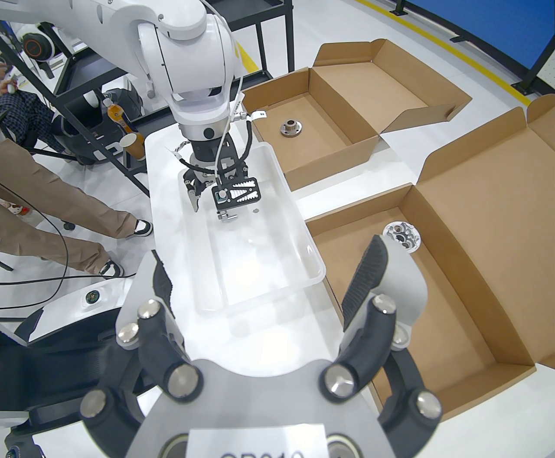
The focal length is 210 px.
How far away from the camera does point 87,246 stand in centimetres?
104.9

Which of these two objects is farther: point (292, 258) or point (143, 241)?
point (143, 241)

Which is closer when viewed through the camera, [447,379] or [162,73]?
[162,73]

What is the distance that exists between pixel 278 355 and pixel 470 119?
5.443 ft

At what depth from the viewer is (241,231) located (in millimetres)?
439

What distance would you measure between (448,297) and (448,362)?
99 mm

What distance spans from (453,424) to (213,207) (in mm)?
555

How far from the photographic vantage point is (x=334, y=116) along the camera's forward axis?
52.6 cm

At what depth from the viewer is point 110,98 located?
1125 millimetres

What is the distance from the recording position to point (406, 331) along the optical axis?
0.079m

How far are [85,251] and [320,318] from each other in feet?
4.058

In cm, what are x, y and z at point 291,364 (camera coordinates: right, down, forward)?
(3.3, 21.9, 33.2)

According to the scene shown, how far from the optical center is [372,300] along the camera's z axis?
0.077m

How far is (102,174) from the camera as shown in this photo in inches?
59.52

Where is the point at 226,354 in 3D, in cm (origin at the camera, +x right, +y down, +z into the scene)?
(-7.5, 21.4, 35.0)

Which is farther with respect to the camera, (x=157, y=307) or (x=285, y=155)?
(x=285, y=155)

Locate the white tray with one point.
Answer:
[303, 243]

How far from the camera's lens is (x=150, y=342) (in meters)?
0.068
